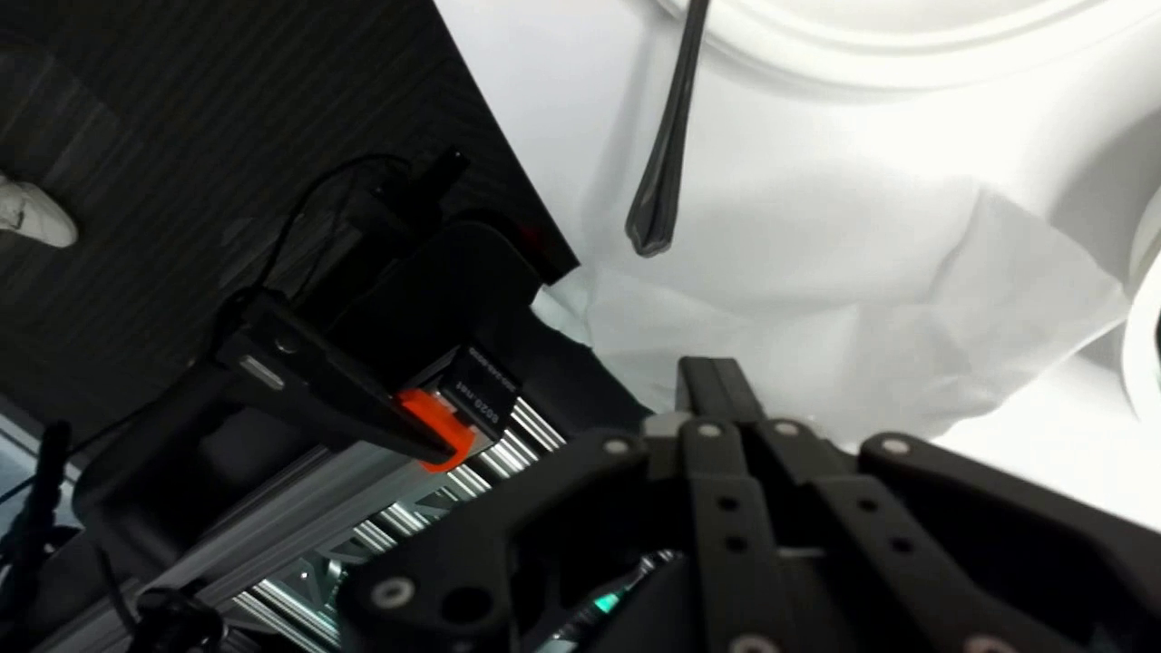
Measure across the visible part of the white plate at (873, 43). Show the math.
Real size ≈ 11.1 cm
Edges: (716, 44), (1089, 44)
Size in pixels = 1089 - 716 = 373 px
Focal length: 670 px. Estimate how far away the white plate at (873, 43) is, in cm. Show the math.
Distance = focal length × real size / size in pixels = 670 × 11.1 / 373 = 19.9 cm
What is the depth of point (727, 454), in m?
0.12
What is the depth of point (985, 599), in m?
0.08
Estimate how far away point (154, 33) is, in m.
1.05
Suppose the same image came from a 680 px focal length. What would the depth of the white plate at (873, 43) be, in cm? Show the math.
Distance = focal length × real size / size in pixels = 680 × 11.1 / 373 = 20.2 cm
